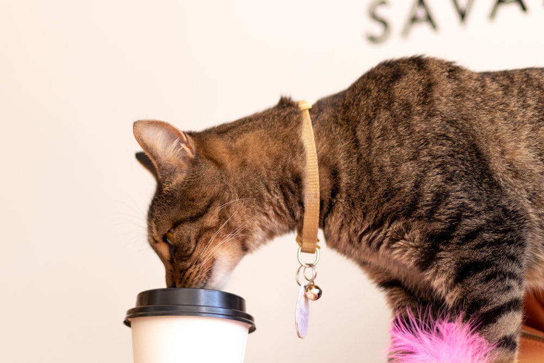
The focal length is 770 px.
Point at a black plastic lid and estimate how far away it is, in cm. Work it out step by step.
Location: (190, 305)
Edges: (127, 311), (244, 307)
Apparent size = √((244 - 127)² + (311 - 307)²) = 117 px
True size ≈ 7.5 cm
Distance from the camera = focal length · true size / apparent size = 770 · 7.5 / 117 = 49.4 cm
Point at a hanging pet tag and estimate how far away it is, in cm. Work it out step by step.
Location: (302, 313)
Edges: (301, 337), (302, 284)
Apparent size = √((302 - 301)² + (337 - 284)²) = 53 px
True size ≈ 3.9 cm
Distance from the camera = focal length · true size / apparent size = 770 · 3.9 / 53 = 56.7 cm
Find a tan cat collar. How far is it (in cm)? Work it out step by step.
Location: (309, 185)
Edges: (306, 102), (310, 252)
Apparent size = √((310 - 306)² + (252 - 102)²) = 150 px
True size ≈ 11.8 cm
Distance from the camera = focal length · true size / apparent size = 770 · 11.8 / 150 = 60.6 cm
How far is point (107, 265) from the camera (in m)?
0.809
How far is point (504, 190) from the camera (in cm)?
58.3
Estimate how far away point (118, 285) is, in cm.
80.4
